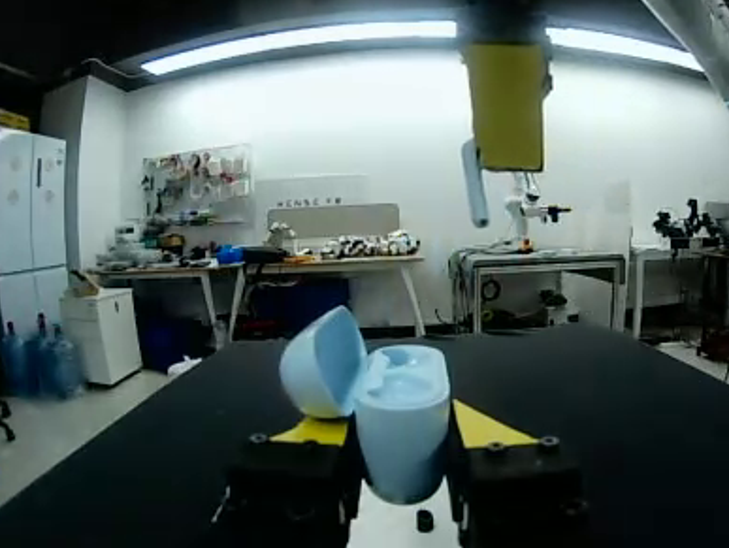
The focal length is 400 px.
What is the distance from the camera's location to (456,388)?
44.3cm

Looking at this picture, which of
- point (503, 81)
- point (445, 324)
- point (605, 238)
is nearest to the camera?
point (503, 81)

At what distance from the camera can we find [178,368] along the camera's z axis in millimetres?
2200

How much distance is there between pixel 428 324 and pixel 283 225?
1382mm

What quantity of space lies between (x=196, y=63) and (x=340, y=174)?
1.623 m

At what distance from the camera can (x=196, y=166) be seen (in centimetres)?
316.1

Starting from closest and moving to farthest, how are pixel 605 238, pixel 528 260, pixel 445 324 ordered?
pixel 528 260
pixel 605 238
pixel 445 324

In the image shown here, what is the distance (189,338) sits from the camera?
2.622 m

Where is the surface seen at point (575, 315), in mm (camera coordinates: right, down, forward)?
(1784, 373, 3036)

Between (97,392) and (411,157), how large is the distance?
114.04 inches

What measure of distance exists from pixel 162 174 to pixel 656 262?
453.7cm

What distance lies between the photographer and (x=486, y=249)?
8.429ft

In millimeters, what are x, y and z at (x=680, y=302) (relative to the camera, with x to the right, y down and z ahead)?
(2924, 307, 2839)

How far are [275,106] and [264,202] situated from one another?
831mm

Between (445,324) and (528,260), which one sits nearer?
(528,260)

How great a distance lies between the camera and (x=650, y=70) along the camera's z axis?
269.3 cm

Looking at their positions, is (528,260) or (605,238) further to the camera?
(605,238)

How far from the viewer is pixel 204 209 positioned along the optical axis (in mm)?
3176

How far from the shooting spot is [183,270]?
2.600 meters

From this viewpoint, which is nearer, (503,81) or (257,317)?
(503,81)

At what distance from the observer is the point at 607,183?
103.69 inches

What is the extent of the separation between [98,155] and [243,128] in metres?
1.467

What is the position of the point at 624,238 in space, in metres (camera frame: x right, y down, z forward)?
(1.823, -0.239, 2.363)
